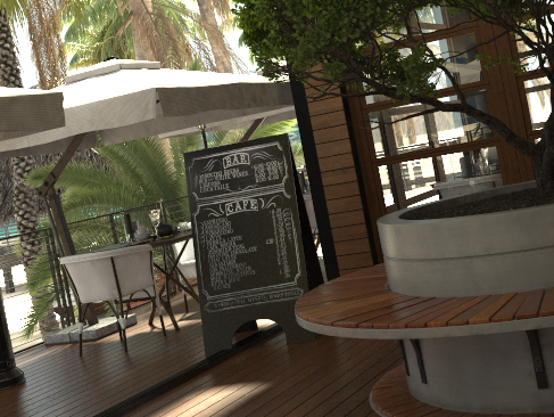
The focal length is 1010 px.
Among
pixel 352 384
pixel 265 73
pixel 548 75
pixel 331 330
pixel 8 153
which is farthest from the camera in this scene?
pixel 8 153

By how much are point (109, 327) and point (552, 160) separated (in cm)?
521

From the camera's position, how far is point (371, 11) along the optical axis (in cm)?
363

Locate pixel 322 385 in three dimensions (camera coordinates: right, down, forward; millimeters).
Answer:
(244, 944, 5444)

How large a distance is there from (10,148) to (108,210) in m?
6.81

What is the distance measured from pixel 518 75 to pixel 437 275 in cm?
369

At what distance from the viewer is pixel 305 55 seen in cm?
398

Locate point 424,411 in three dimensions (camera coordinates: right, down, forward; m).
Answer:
(0.65, 0.90, 4.50)

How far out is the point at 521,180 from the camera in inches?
304

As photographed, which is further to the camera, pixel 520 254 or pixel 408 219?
pixel 408 219

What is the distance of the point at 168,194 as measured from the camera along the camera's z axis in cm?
1520

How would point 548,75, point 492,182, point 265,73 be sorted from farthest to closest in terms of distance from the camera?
1. point 492,182
2. point 265,73
3. point 548,75

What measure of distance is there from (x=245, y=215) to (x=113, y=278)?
1357 millimetres

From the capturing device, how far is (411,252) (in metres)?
4.48

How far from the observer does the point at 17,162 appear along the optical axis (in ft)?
50.3

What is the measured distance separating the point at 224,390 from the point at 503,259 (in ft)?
7.27

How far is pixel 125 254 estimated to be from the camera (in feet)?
25.5

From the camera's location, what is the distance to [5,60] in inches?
601

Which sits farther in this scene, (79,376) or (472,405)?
(79,376)

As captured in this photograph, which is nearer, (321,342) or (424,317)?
(424,317)

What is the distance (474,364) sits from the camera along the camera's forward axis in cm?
430

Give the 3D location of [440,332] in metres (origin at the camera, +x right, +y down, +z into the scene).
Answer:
(0.62, 0.46, 3.82)

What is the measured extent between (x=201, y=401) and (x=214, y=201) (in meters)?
1.81
